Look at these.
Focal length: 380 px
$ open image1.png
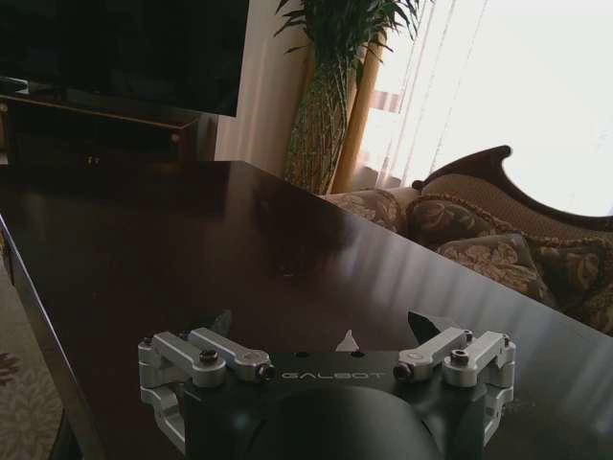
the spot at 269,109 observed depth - 9.0 feet.
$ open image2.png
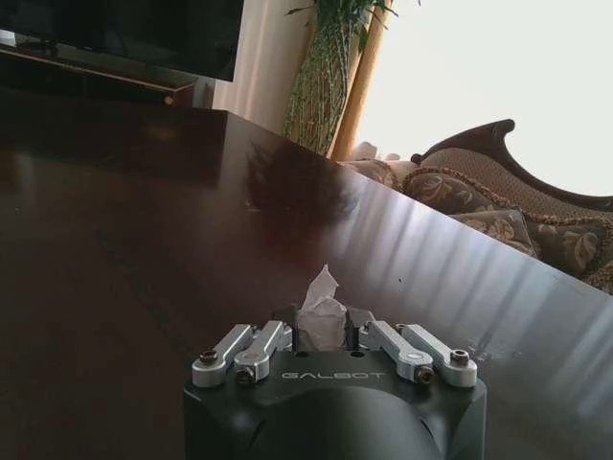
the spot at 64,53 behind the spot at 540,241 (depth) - 2.9 feet.
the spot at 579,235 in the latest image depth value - 3.9 feet.
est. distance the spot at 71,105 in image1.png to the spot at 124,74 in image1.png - 1.1 feet.
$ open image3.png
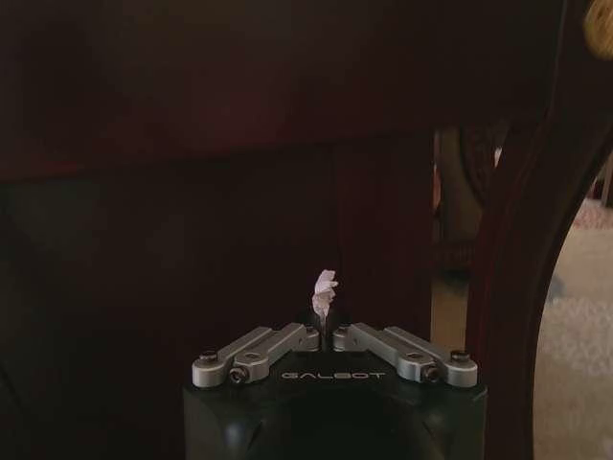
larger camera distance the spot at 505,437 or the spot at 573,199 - The spot at 505,437.
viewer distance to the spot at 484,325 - 1.3 feet.
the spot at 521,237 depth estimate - 1.2 feet.
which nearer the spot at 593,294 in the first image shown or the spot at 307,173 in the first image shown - The spot at 593,294 in the first image shown.
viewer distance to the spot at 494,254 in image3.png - 1.2 feet.
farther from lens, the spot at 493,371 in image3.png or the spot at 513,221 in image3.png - The spot at 493,371 in image3.png.
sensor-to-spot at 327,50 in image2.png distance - 6.1 feet.
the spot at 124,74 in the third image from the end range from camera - 6.8 feet.
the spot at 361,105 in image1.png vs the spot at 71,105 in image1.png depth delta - 1.6 feet.
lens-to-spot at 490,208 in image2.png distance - 4.4 feet.
